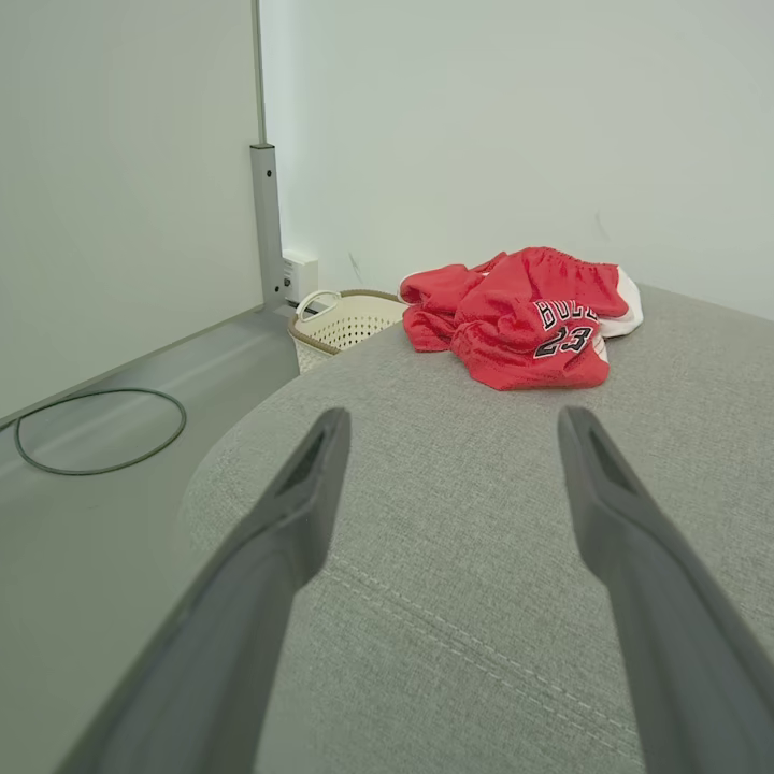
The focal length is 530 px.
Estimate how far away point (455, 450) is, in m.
0.301
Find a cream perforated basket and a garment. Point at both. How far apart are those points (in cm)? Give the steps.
Cream perforated basket: at (363, 313), depth ~ 92.1 cm
Garment: at (526, 313), depth ~ 34.6 cm
Offset across the image ~ 20.4 cm
Depth offset = 92.1 - 34.6 = 57.5 cm
Straight-line distance = sqrt(offset across the image**2 + depth offset**2) = sqrt(20.4**2 + 57.5**2) = 61.0 cm
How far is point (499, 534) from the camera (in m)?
0.259
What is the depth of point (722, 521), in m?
0.258
